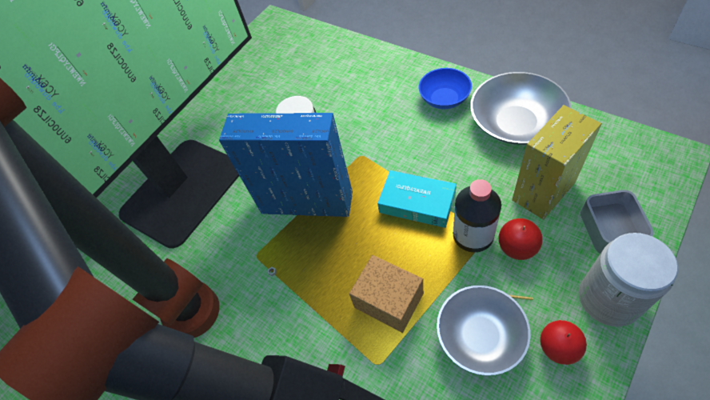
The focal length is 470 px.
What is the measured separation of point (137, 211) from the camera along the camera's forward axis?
0.915 meters

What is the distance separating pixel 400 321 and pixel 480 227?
18.5 centimetres

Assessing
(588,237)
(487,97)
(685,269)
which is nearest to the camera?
(588,237)

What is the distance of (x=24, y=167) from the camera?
354 millimetres

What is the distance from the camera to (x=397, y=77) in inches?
40.67

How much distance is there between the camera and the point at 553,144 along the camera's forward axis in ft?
2.269

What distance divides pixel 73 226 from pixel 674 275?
0.698 meters

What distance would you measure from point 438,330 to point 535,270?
19.6 cm

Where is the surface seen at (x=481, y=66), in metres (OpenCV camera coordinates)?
(0.601, -0.632, 2.234)

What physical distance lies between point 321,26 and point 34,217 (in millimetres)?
956

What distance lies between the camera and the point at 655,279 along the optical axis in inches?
23.06

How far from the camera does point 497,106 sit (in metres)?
0.943

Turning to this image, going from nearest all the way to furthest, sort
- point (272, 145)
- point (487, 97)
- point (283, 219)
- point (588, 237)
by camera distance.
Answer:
point (272, 145)
point (588, 237)
point (283, 219)
point (487, 97)

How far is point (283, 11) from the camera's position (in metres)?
1.219

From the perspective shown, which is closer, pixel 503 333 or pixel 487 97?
pixel 503 333

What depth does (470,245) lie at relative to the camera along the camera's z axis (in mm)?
765

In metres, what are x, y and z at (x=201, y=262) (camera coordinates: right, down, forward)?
(-0.277, 0.113, 0.845)

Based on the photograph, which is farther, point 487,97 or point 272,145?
point 487,97

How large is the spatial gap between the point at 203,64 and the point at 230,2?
0.124 meters

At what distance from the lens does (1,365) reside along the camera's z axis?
0.945ft

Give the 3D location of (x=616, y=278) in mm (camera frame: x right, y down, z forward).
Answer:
(333, 99, 599)

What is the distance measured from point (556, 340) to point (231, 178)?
63.6 centimetres
